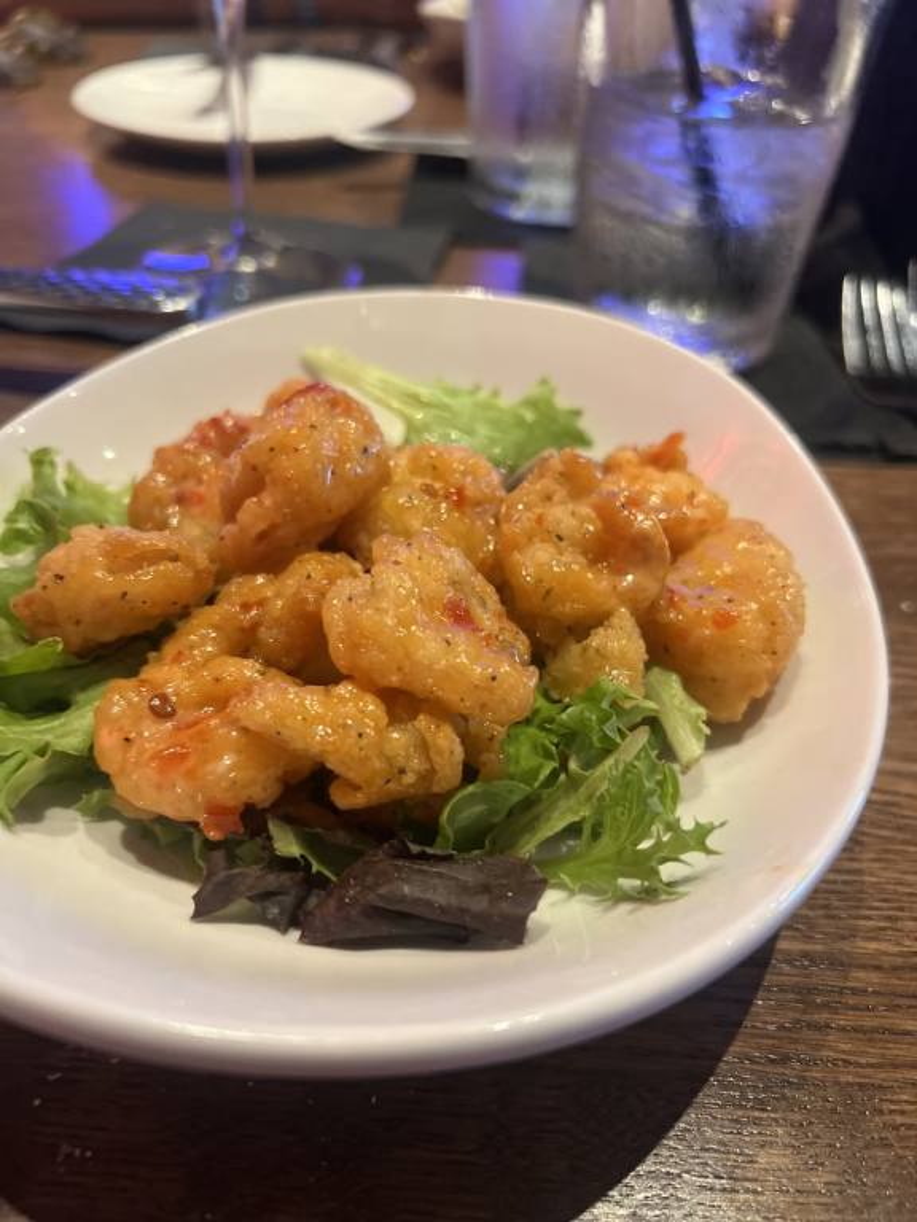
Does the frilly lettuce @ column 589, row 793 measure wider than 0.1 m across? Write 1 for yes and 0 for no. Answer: 0
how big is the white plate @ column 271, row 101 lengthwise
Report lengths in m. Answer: 0.174 m.
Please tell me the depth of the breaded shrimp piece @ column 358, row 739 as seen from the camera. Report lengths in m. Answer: 0.328 m.
